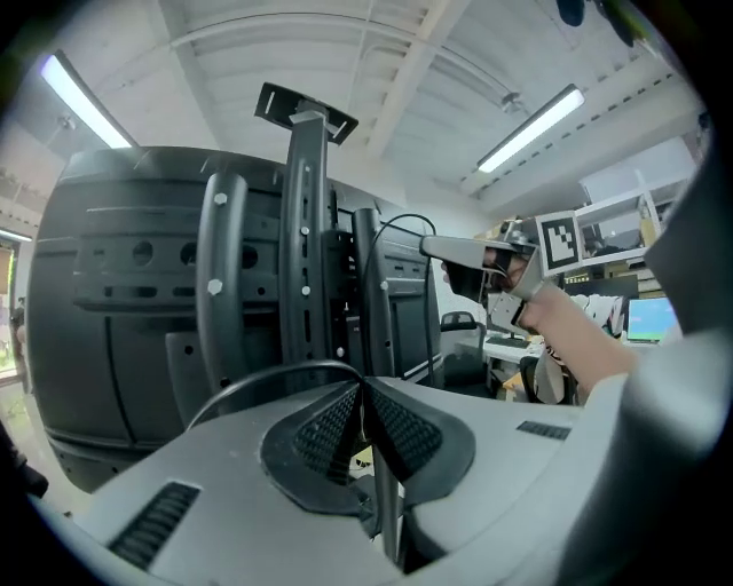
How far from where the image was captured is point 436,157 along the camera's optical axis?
5.725ft

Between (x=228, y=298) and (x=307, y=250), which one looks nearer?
(x=228, y=298)

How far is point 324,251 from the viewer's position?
268 mm

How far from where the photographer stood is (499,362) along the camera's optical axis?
1568 millimetres

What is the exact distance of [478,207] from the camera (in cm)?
238.4

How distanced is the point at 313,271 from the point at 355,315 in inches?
5.76

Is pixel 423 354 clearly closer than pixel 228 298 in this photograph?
No

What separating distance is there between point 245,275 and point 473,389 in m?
1.841

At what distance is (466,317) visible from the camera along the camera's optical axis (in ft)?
5.018

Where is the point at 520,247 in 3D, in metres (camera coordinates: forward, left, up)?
(0.147, -0.171, 0.045)

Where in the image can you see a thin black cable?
(269,373)

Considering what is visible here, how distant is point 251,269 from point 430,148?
232.7cm

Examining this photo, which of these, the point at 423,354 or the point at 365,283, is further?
the point at 423,354

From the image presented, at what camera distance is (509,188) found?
76.99 inches

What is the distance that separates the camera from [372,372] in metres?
0.260

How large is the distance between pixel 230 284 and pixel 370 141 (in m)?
2.062

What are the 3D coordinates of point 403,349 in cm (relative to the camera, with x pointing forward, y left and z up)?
(48.6, -11.9, -18.0)

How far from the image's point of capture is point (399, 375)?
0.457 meters
